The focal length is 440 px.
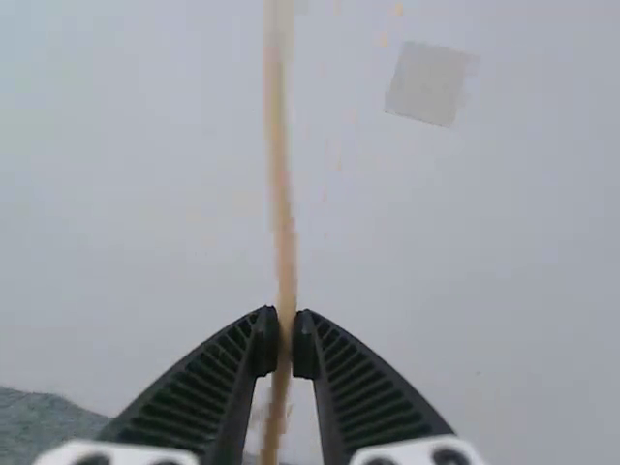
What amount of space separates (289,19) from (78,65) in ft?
0.642

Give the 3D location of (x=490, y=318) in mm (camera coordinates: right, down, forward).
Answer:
(149, 74, 382)

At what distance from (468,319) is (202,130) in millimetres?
287

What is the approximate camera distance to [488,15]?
341 millimetres

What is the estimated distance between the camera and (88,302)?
0.437 m

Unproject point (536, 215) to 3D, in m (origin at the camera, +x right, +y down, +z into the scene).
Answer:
(0.179, -0.014, 0.362)

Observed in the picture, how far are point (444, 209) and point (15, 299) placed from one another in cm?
43.6

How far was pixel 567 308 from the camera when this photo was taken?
371 mm

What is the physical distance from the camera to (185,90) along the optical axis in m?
0.382

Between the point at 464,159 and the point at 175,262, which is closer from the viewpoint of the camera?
the point at 464,159

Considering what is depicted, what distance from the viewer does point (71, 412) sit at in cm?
45.2

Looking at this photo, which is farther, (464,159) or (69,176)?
(69,176)

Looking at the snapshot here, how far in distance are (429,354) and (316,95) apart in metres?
0.249

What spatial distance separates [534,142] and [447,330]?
0.174 meters

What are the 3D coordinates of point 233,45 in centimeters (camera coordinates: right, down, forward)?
(-7.2, -15.8, 36.9)

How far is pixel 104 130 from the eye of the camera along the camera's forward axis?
40.1 cm

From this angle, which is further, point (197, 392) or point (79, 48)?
point (79, 48)

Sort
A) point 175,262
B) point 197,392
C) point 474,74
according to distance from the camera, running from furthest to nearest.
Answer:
point 175,262 → point 474,74 → point 197,392

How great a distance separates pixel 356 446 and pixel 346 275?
31.4cm

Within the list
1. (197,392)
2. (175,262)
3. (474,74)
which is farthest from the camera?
(175,262)

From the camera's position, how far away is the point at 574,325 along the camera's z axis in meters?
0.372

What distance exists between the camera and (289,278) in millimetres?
401

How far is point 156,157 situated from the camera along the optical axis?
0.398m
